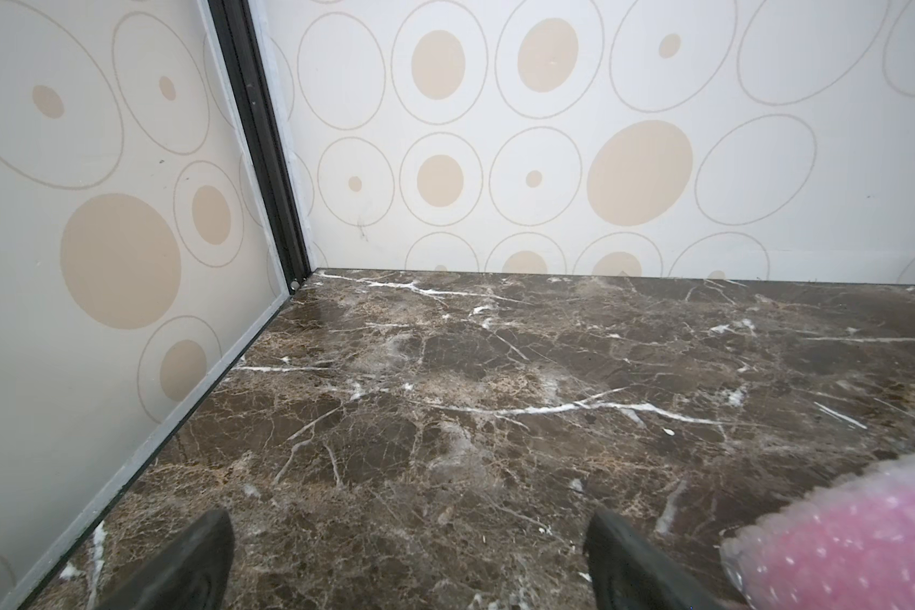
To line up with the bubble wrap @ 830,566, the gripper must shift right.
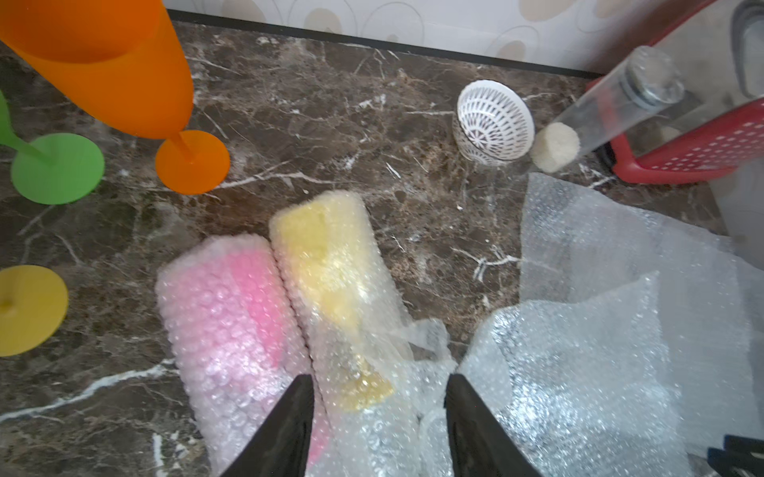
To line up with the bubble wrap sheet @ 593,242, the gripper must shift right.
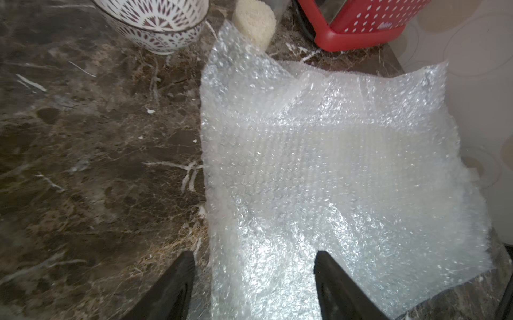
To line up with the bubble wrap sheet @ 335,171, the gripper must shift right.
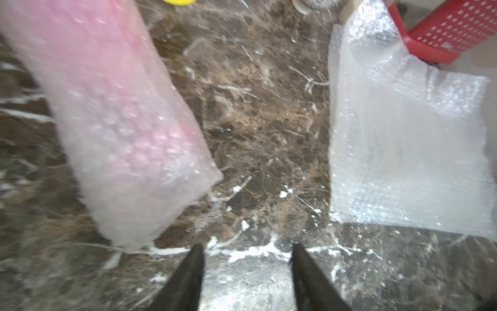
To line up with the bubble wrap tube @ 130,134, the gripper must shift left.
